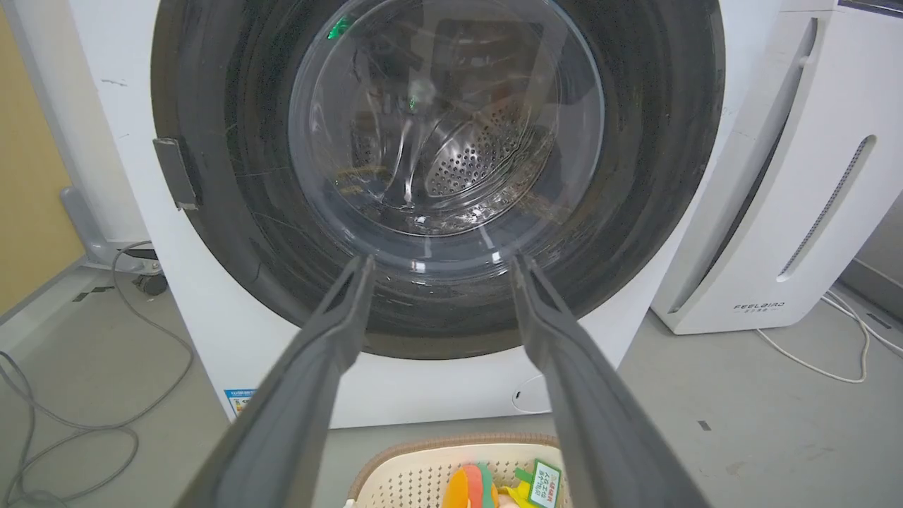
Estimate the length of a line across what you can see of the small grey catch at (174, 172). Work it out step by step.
True size ≈ 6.2 cm
Endpoints: (163, 137), (187, 210)
Apparent size = sqrt((187 - 163)^2 + (210 - 137)^2) = 77 px
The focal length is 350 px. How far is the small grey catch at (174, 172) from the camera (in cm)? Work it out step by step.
Depth = focal length * true size / apparent size = 350 * 6.2 / 77 = 28.2 cm
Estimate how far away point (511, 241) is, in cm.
43.0
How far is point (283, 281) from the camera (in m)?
0.36
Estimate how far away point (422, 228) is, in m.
0.43
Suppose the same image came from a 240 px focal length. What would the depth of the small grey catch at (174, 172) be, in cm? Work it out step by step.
Depth = focal length * true size / apparent size = 240 * 6.2 / 77 = 19.3 cm
